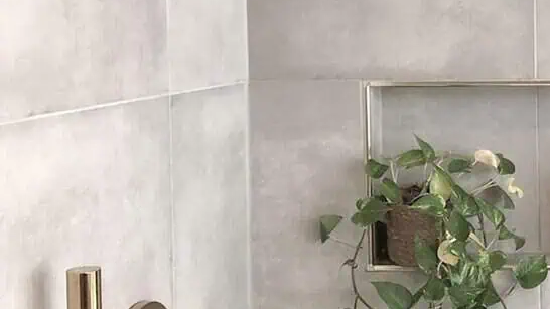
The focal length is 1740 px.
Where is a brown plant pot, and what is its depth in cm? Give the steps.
Pixel: (409, 233)
Opposite edges: (391, 261), (423, 211)
Apparent span = √((423 − 391)² + (261 − 211)²) = 59 px
Actual span ≈ 10.1 cm
Distance from the camera = focal length × actual span ÷ apparent span = 1740 × 10.1 ÷ 59 = 297.9 cm
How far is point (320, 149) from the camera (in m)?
3.057
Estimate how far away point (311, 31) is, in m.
3.048
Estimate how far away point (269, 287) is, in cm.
306.7
